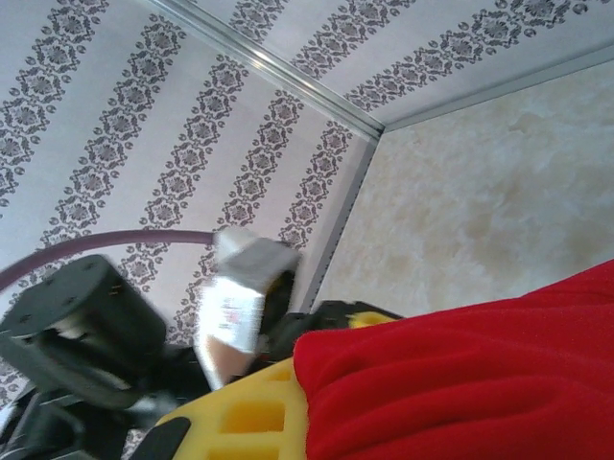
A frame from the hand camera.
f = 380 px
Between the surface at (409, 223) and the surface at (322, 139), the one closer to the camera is the surface at (409, 223).
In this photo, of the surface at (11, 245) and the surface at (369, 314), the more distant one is the surface at (11, 245).
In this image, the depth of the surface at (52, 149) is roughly 25.8 inches.
